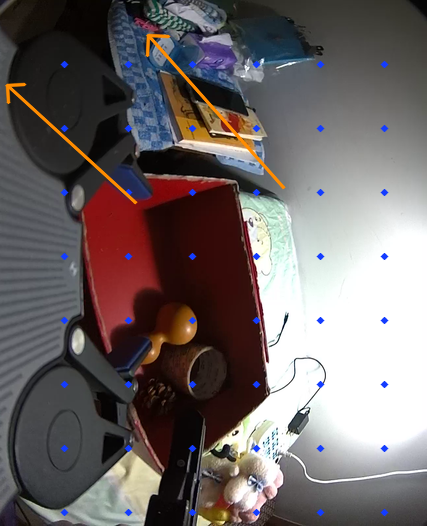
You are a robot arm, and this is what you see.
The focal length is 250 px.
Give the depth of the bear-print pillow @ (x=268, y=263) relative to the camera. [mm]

576

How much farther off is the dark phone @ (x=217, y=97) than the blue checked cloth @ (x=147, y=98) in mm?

81

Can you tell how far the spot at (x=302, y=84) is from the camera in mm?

540

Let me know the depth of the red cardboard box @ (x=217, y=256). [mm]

325

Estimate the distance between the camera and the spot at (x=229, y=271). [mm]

316

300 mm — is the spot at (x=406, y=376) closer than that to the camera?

no

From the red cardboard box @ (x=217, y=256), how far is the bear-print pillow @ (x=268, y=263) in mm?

286

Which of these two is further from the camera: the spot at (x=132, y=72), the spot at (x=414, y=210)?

spot at (x=414, y=210)

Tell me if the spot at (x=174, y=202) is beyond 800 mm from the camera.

no

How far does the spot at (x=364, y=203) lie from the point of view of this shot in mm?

524

